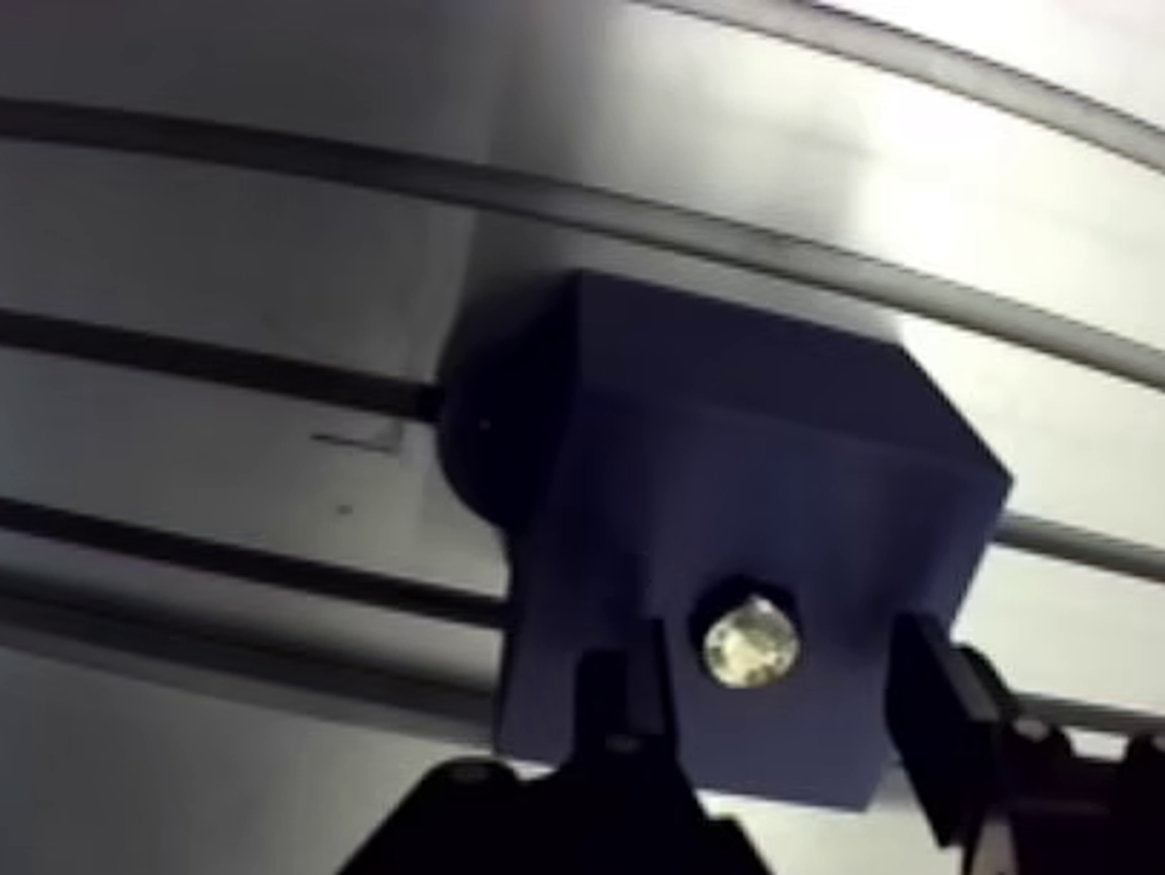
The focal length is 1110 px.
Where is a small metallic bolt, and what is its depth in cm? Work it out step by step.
Location: (753, 641)
Edge pixels: (710, 673), (791, 618)
Size in pixels = sqrt((791 - 710)^2 + (673 - 618)^2) = 98 px
Physical size ≈ 1.6 cm
Distance from the camera = focal length * physical size / size in pixels = 1110 * 1.6 / 98 = 18.1 cm
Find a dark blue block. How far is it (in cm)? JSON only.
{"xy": [698, 443], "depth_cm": 16.9}
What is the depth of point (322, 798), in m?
0.281
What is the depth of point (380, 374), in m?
0.236
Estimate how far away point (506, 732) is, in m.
0.194
